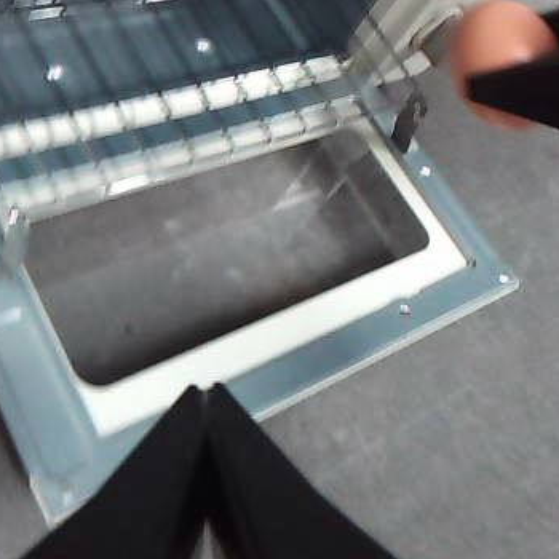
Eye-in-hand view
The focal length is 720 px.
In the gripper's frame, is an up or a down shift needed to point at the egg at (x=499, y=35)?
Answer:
up
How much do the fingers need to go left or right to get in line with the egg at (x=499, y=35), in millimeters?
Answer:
113 right
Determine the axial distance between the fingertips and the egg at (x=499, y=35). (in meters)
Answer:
0.188
